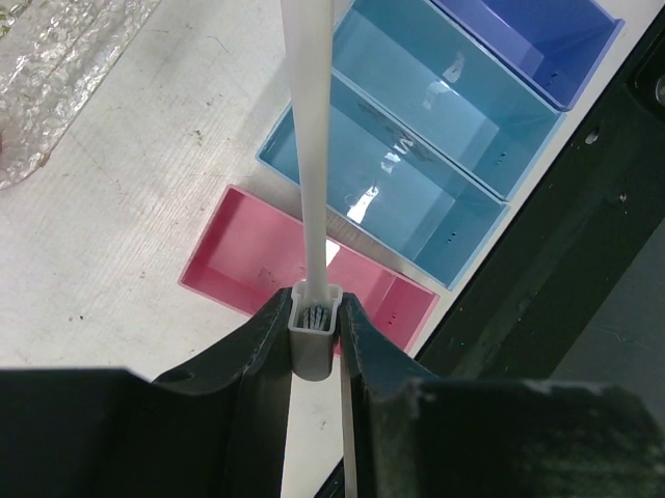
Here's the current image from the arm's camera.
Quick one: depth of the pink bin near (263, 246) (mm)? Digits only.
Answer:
338
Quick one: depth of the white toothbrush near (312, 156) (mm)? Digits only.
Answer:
101
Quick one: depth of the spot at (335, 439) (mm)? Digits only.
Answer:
385
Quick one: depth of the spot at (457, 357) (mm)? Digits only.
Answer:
392
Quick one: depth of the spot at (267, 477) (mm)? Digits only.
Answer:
80
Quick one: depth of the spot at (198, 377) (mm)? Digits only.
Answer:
71
